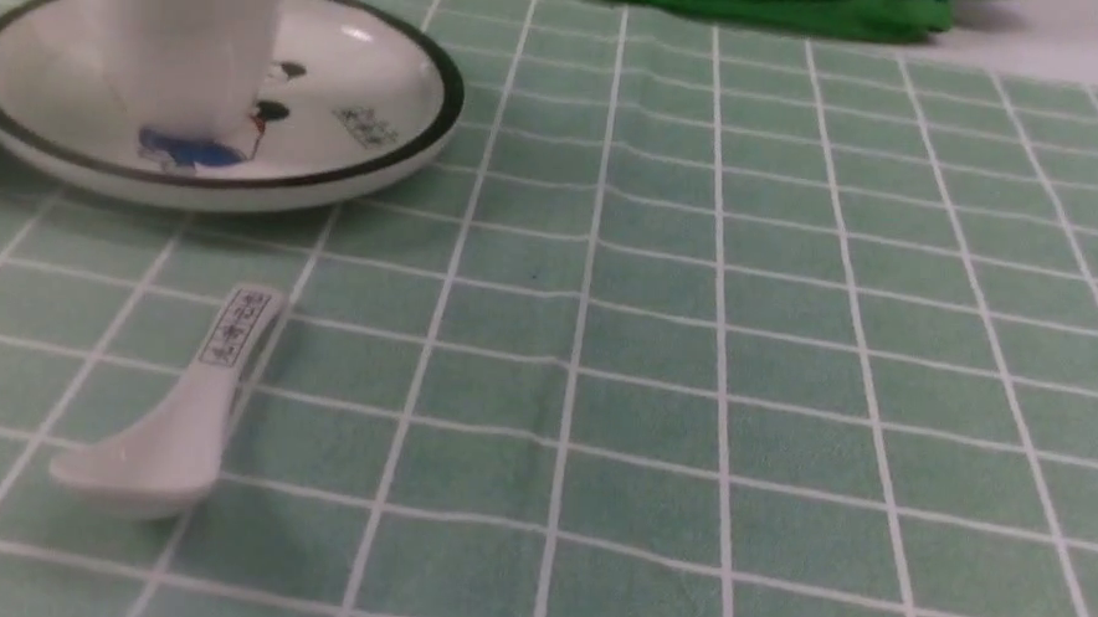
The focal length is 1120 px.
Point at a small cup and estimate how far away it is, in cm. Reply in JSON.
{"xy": [186, 47], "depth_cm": 39.8}
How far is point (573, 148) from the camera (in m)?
0.474
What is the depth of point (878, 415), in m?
0.364
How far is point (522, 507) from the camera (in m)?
0.315
